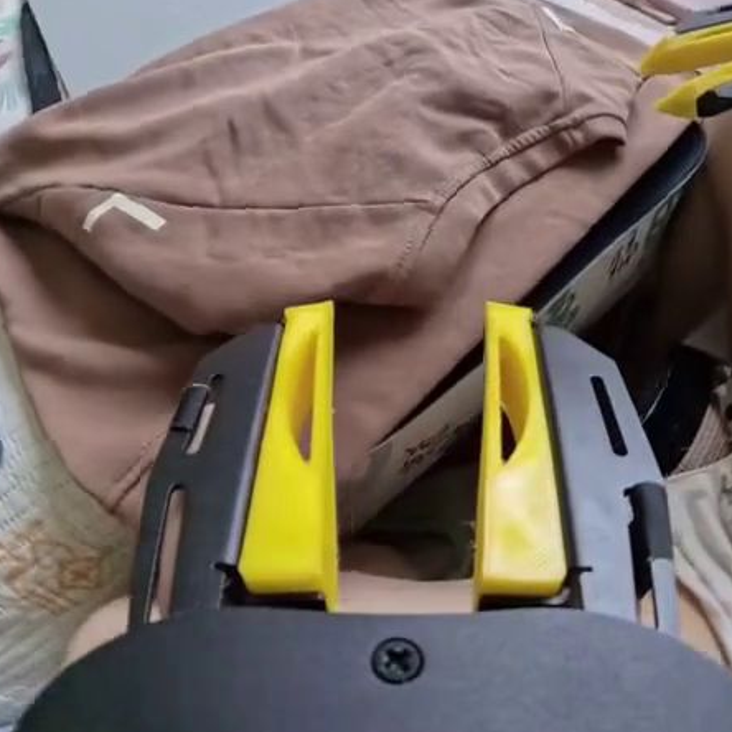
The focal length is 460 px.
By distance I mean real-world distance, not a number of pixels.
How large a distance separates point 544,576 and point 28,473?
14.94 inches

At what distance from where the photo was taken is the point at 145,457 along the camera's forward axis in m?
0.270

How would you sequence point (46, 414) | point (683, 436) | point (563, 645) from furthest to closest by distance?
point (683, 436)
point (46, 414)
point (563, 645)

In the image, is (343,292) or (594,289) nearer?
(343,292)

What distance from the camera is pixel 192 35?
54.9 cm

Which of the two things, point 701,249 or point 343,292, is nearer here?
point 343,292

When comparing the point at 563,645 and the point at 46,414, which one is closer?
the point at 563,645

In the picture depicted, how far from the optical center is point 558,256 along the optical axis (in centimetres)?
34.1

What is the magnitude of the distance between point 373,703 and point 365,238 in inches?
12.80

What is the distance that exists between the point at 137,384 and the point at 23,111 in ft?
1.950

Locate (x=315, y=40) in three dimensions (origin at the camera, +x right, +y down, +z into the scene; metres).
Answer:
(-0.073, -0.413, 0.499)

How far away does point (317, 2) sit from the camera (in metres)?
0.543

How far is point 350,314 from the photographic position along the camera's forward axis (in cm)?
32.6

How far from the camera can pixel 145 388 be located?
0.316 metres

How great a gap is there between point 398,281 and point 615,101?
36.4 cm

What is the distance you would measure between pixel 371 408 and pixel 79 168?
37.2 centimetres

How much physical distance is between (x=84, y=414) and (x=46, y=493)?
74mm

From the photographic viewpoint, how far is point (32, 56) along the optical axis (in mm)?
641

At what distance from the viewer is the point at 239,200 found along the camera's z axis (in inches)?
13.39

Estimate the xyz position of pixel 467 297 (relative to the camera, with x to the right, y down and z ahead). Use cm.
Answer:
(7.4, -4.9, 32.8)

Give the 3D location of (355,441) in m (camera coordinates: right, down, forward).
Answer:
(-0.007, 0.047, 0.292)

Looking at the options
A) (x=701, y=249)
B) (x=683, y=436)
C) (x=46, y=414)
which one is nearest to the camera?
(x=46, y=414)

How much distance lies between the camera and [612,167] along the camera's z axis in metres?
0.378
